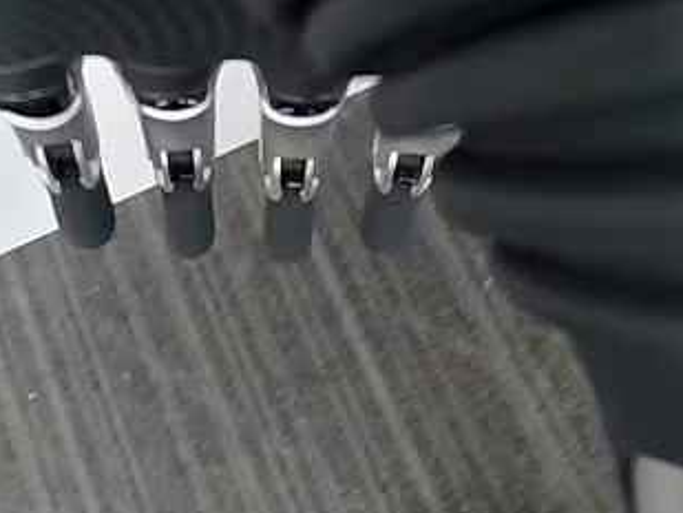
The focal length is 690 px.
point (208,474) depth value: 63.4cm
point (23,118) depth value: 14.8cm
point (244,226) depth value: 72.5cm
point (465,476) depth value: 62.0cm
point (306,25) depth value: 8.9cm
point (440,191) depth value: 10.6cm
